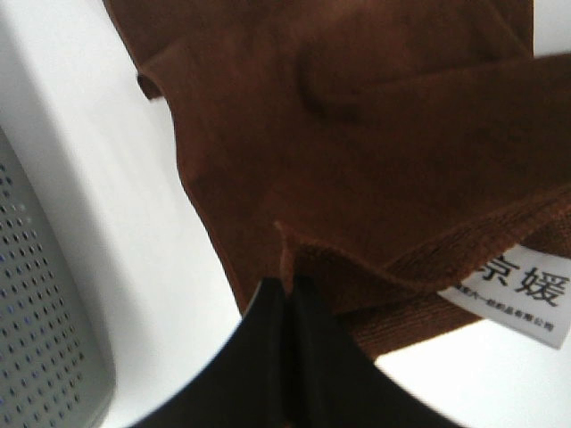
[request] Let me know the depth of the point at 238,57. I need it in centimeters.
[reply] Looks like 33.6 centimeters.
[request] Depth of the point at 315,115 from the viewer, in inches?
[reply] The depth is 13.4 inches.
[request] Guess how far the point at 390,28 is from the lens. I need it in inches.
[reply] Close to 13.2 inches.
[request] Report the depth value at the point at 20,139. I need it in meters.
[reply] Its depth is about 0.344 meters.
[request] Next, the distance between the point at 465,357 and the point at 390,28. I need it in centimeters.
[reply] The distance is about 26.0 centimeters.
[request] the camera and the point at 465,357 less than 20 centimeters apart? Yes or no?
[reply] No.
